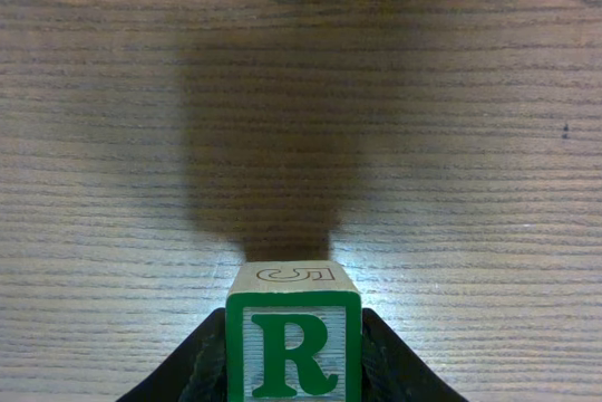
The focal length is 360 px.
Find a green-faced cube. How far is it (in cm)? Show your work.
Position in the image: (292, 299)
Endpoints: (226, 331), (360, 331)
Apparent size = 360 - 226 = 134 px
Physical size ≈ 2.9 cm
Depth = focal length * physical size / apparent size = 360 * 2.9 / 134 = 7.8 cm
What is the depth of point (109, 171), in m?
0.11
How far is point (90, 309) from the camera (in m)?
0.12
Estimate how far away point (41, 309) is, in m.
0.12
